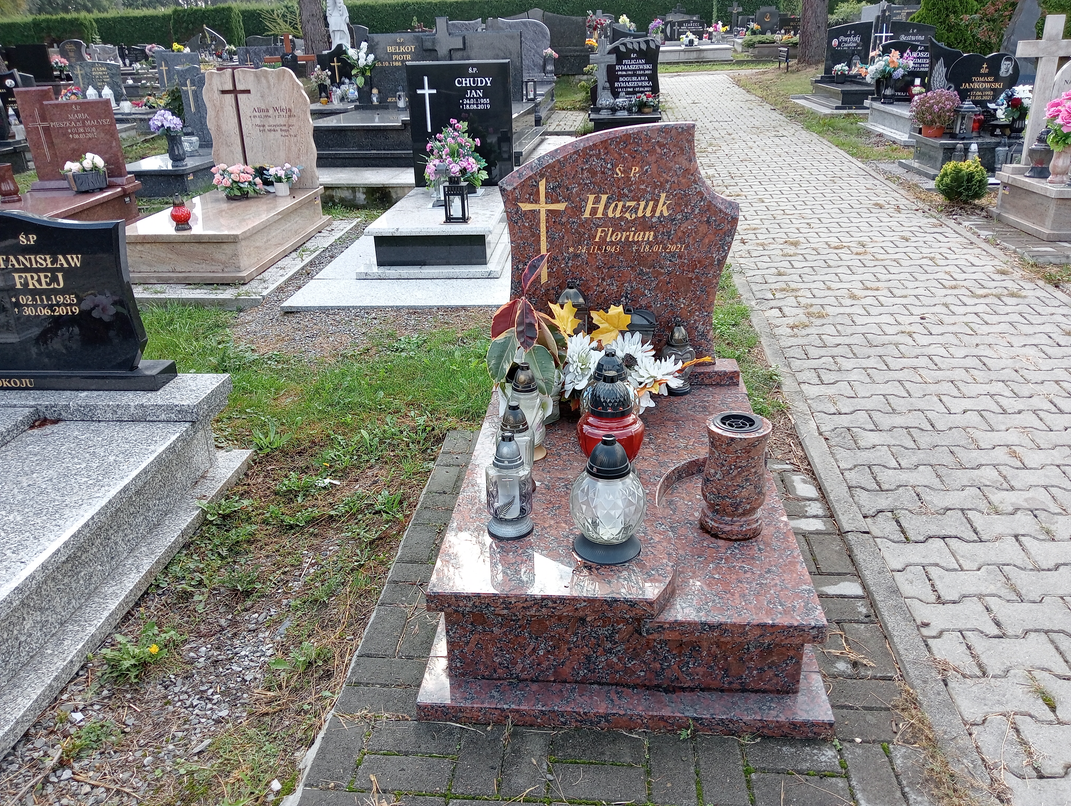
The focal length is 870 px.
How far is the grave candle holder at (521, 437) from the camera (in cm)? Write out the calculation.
Edges: (505, 410), (531, 466)
Physical size ≈ 15.8 cm
Size in pixels = sqrt((531 - 505)^2 + (466 - 410)^2) = 62 px
Distance = focal length * physical size / size in pixels = 870 * 15.8 / 62 = 221.7 cm
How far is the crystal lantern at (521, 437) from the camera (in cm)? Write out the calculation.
Edges: (506, 408), (532, 465)
Physical size ≈ 16.0 cm
Size in pixels = sqrt((532 - 506)^2 + (465 - 408)^2) = 63 px
Distance = focal length * physical size / size in pixels = 870 * 16.0 / 63 = 221.0 cm
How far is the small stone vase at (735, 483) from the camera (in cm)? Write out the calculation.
Edges: (740, 411), (728, 539)
Physical size ≈ 31.1 cm
Size in pixels = sqrt((740 - 728)^2 + (539 - 411)^2) = 129 px
Distance = focal length * physical size / size in pixels = 870 * 31.1 / 129 = 209.7 cm
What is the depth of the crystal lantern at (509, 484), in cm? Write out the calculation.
Edges: (509, 431), (508, 539)
Physical size ≈ 25.4 cm
Size in pixels = sqrt((509 - 508)^2 + (539 - 431)^2) = 108 px
Distance = focal length * physical size / size in pixels = 870 * 25.4 / 108 = 204.6 cm
